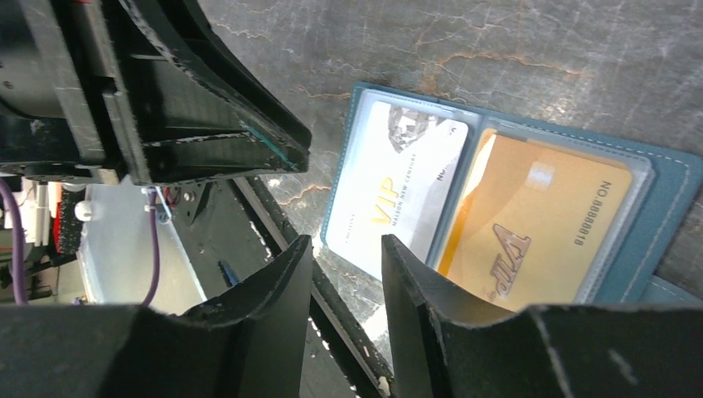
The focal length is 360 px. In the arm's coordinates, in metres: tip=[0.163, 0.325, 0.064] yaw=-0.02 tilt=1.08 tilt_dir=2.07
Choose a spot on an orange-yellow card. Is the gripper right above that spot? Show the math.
Orange-yellow card: pixel (545, 191)
Going straight down, the gripper lands at: (406, 233)
Offset right in the image ≈ 0.064 m
Offset up in the image ≈ 0.020 m
Image right, in the arm's axes = (cos(yaw), sin(yaw)) = (cos(-0.02), sin(-0.02)) = (1.000, -0.020)
Image up, in the arm's axes = (-sin(yaw), cos(yaw)) = (0.020, 1.000)
Move = offset right × image right + offset up × image up = 0.064 × (1.000, -0.020) + 0.020 × (0.020, 1.000) = (0.064, 0.019) m
Target = tip + move = (0.163, 0.325) + (0.064, 0.019) = (0.227, 0.344) m
Length of the move = √(0.064² + 0.019²) = 0.067 m
Lined up (within 0.02 m)? 0.067 ≥ 0.02, so no
